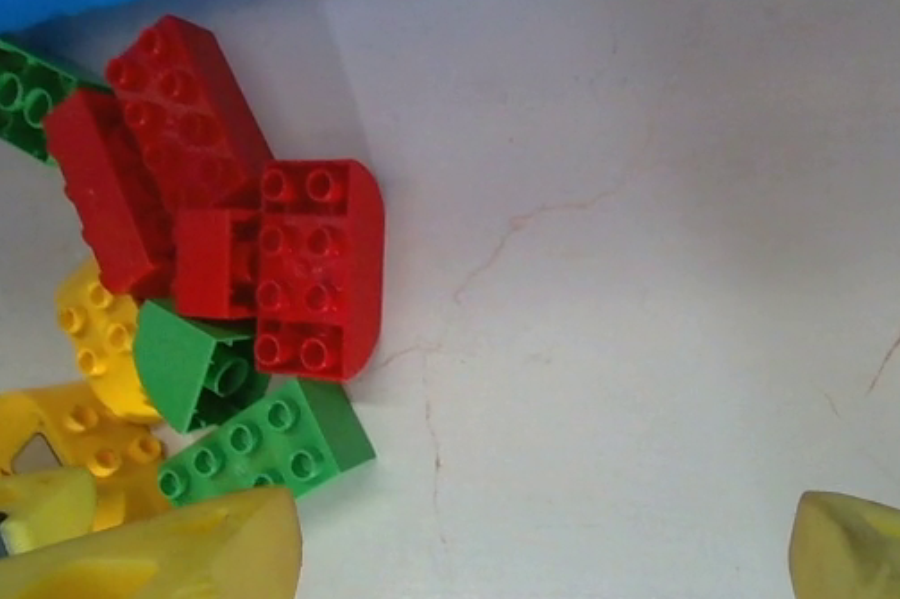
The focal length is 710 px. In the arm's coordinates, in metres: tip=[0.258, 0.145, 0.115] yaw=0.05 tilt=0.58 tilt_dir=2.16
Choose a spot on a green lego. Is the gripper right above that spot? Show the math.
Green lego: at (299, 435)
Going straight down, the gripper lands at: (663, 406)
Offset right in the image ≈ -0.102 m
Offset up in the image ≈ -0.012 m
Image right, in the arm's axes = (cos(yaw), sin(yaw)) = (cos(0.05), sin(0.05)) = (0.999, 0.050)
Image up, in the arm's axes = (-sin(yaw), cos(yaw)) = (-0.050, 0.999)
Move = offset right · image right + offset up · image up = -0.102 · (0.999, 0.050) + (-0.012) · (-0.050, 0.999) = (-0.101, -0.017) m
New position = tip + move = (0.258, 0.145) + (-0.101, -0.017) = (0.157, 0.128) m
Length of the move = √((-0.101)² + (-0.017)²) = 0.102 m
Lined up (within 0.02 m)? 0.102 ≥ 0.02, so no
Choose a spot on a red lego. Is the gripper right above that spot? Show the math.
Red lego: at (322, 215)
Going straight down, the gripper lands at: (663, 406)
Offset right in the image ≈ -0.094 m
Offset up in the image ≈ 0.052 m
Image right, in the arm's axes = (cos(yaw), sin(yaw)) = (cos(0.05), sin(0.05)) = (0.999, 0.050)
Image up, in the arm's axes = (-sin(yaw), cos(yaw)) = (-0.050, 0.999)
Move = offset right · image right + offset up · image up = -0.094 · (0.999, 0.050) + 0.052 · (-0.050, 0.999) = (-0.097, 0.047) m
New position = tip + move = (0.258, 0.145) + (-0.097, 0.047) = (0.161, 0.192) m
Length of the move = √((-0.097)² + 0.047²) = 0.108 m
Lined up (within 0.02 m)? 0.108 ≥ 0.02, so no
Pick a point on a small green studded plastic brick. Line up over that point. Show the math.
Small green studded plastic brick: at (16, 86)
Going straight down, the gripper lands at: (663, 406)
Offset right in the image ≈ -0.223 m
Offset up in the image ≈ 0.101 m
Image right, in the arm's axes = (cos(yaw), sin(yaw)) = (cos(0.05), sin(0.05)) = (0.999, 0.050)
Image up, in the arm's axes = (-sin(yaw), cos(yaw)) = (-0.050, 0.999)
Move = offset right · image right + offset up · image up = -0.223 · (0.999, 0.050) + 0.101 · (-0.050, 0.999) = (-0.228, 0.090) m
New position = tip + move = (0.258, 0.145) + (-0.228, 0.090) = (0.030, 0.235) m
Length of the move = √((-0.228)² + 0.090²) = 0.245 m
Lined up before the move (within 0.02 m)? 0.245 ≥ 0.02, so no
